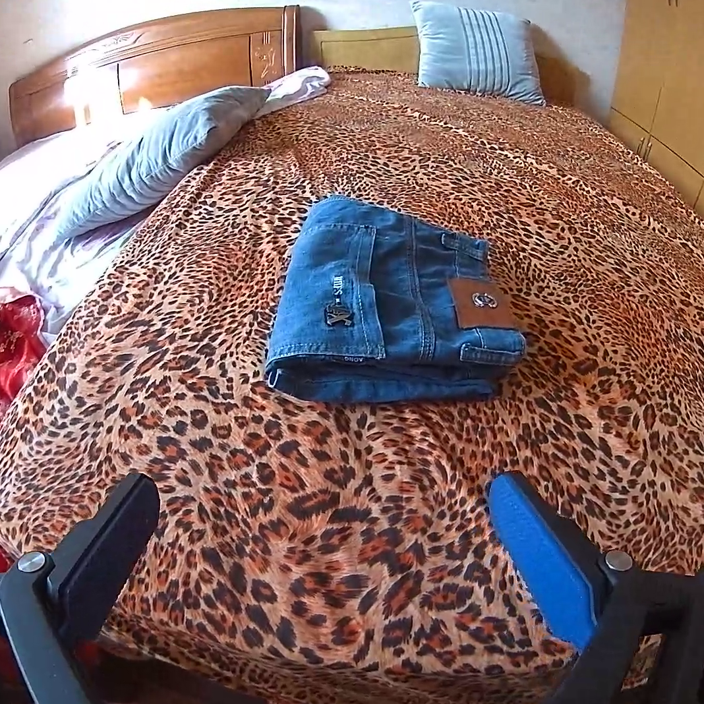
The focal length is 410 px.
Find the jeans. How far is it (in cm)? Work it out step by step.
Position in the image: (385, 296)
Endpoints: (284, 288), (525, 349)
Size in the image = √((525 - 284)² + (349 - 288)²) = 249 px
Physical size ≈ 21.4 cm
Distance from the camera = focal length · physical size / size in the image = 410 · 21.4 / 249 = 35.2 cm
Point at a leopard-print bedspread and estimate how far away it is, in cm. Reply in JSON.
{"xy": [323, 560], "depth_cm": 25.9}
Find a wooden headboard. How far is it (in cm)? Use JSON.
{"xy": [154, 63], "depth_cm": 153.3}
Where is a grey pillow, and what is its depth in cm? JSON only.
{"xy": [144, 171], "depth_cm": 72.7}
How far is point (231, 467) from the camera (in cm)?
30.9
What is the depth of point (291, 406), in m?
0.341
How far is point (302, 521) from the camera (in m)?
0.278
